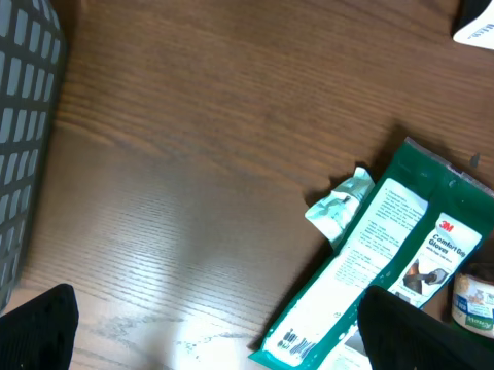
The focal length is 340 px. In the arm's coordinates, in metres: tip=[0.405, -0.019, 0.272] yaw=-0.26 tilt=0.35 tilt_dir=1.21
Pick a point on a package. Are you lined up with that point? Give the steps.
Package: at (330, 214)
Spot straight below the gripper: (204, 187)
Error right in the image ≈ 0.135 m
Error up in the image ≈ -0.025 m
Image right, in the arm's axes = (cos(yaw), sin(yaw)) = (cos(-0.26), sin(-0.26)) = (0.966, -0.257)
Image up, in the arm's axes = (-sin(yaw), cos(yaw)) = (0.257, 0.966)
Move = error right × image right + error up × image up = 0.135 × (0.966, -0.257) + (-0.025) × (0.257, 0.966) = (0.124, -0.059) m
Goal = tip + move = (0.405, -0.019) + (0.124, -0.059) = (0.529, -0.078) m
Length of the move = √(0.124² + (-0.059)²) = 0.137 m
Lined up (within 0.02 m)? 0.137 ≥ 0.02, so no
